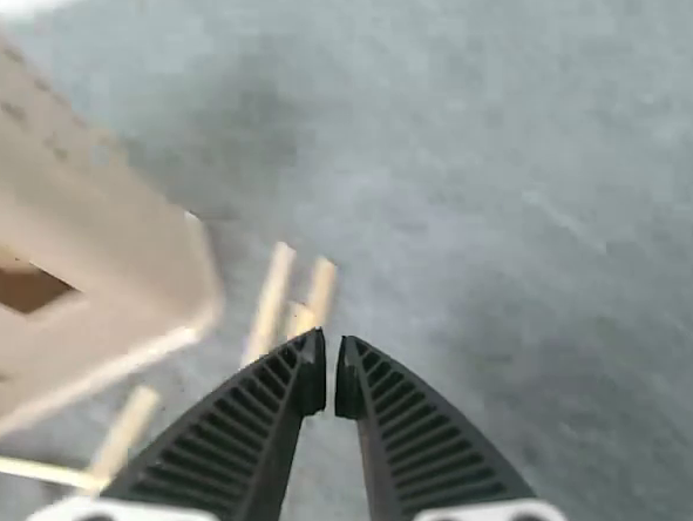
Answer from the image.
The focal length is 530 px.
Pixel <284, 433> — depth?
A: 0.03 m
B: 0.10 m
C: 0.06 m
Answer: B
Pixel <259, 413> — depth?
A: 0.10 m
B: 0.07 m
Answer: A
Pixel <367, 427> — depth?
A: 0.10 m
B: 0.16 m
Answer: A
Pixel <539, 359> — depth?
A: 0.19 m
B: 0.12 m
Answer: A
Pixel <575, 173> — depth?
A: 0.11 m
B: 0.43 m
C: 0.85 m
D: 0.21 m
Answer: D
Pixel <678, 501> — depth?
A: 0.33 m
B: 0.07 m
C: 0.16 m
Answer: C
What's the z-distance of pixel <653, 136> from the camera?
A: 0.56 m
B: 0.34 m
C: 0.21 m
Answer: C
